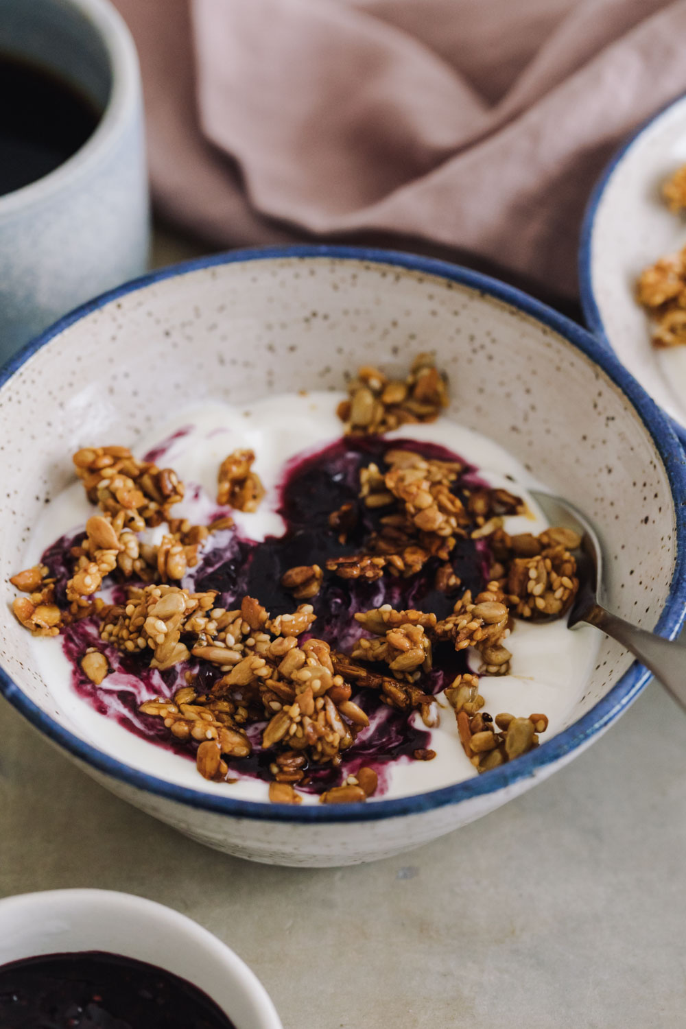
closest to cam between the purple jam swirl at (333, 606) and pixel (390, 14)?
the purple jam swirl at (333, 606)

Find the distance between the white yogurt at (273, 446) and the camera.
about 32.3 centimeters

Need to know the nearer one: pixel (666, 115) or pixel (123, 512).
pixel (123, 512)

What distance is pixel (532, 561) from the camera at?
about 29.7 centimeters

Give me the direct distance from the purple jam swirl at (333, 606) to the white yogurt at (273, 446).
about 4.5 centimeters

Calculate the distance from pixel (390, 14) to pixel (666, 115).
about 8.6 centimeters

